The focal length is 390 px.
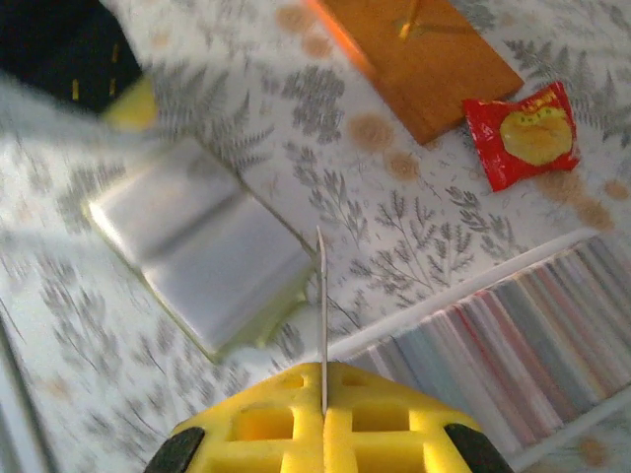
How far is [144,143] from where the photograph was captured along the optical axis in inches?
12.36

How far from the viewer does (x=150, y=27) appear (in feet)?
1.17

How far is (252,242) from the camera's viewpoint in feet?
0.93

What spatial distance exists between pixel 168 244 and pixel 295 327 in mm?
108

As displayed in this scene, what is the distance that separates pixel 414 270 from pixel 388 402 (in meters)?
0.23

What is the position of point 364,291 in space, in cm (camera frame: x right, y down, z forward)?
(3.4, 4.1, 28.8)

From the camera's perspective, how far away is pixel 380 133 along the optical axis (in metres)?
0.34

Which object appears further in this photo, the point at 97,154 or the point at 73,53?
the point at 97,154

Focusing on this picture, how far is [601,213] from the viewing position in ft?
1.09

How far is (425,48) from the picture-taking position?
35.5 centimetres

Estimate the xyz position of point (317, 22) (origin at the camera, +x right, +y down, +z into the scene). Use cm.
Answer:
(0.0, -21.2, 37.9)

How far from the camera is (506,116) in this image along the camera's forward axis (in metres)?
0.33

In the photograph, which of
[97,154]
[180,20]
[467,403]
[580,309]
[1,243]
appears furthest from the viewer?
[180,20]

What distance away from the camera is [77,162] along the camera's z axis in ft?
0.99

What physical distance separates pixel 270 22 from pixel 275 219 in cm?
21.4

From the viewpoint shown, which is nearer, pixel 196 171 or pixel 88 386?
pixel 88 386

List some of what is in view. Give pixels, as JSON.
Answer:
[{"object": "white tray", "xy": [463, 293]}]

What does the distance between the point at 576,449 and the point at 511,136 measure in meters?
0.24
